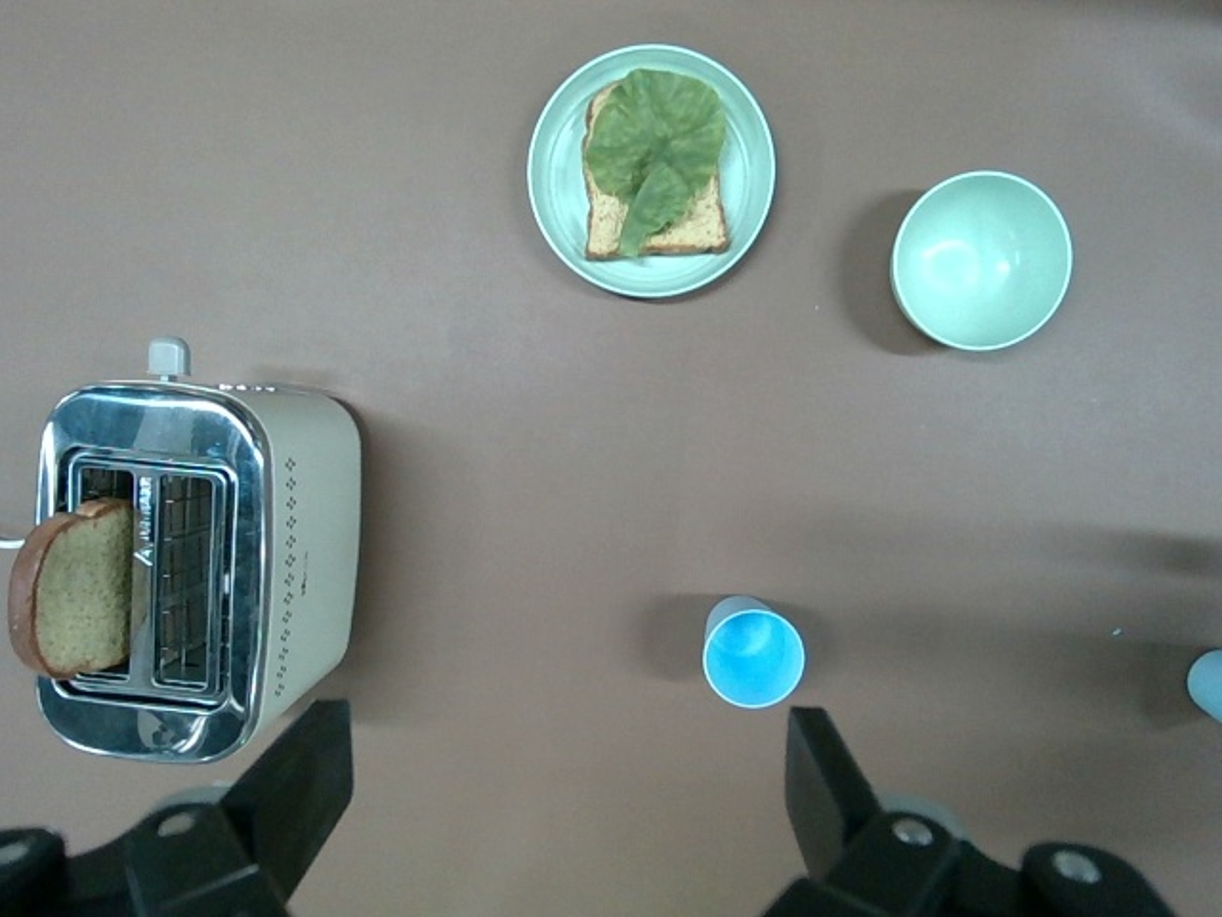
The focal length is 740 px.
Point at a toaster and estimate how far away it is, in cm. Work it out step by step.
Position in the image: (239, 476)
Opposite edges: (198, 384), (198, 761)
Apparent span = 761 - 384 = 377 px
Actual span ≈ 25.1 cm
Distance = focal length × actual span / apparent span = 740 × 25.1 / 377 = 49.3 cm
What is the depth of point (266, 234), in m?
0.63
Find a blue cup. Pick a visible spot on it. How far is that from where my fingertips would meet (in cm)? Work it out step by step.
Where the fingertips would meet: at (570, 746), depth ≈ 16.4 cm
Blue cup: at (753, 648), depth ≈ 62.2 cm
Forward = object depth - fingertip depth = 62.2 - 16.4 = 45.8 cm
Right of the fingertips ≈ 12.5 cm
Down from the fingertips ≈ 9.1 cm
Straight-line distance = √(forward² + right² + down²) = √(45.8² + 12.5² + 9.1²) = 48.3 cm
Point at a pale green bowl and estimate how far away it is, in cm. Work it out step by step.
Position in the image: (982, 258)
Opposite edges: (892, 260), (1072, 260)
Apparent span = 1072 - 892 = 180 px
Actual span ≈ 13.3 cm
Distance = focal length × actual span / apparent span = 740 × 13.3 / 180 = 54.7 cm
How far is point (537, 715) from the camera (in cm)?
65.7
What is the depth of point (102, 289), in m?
0.64
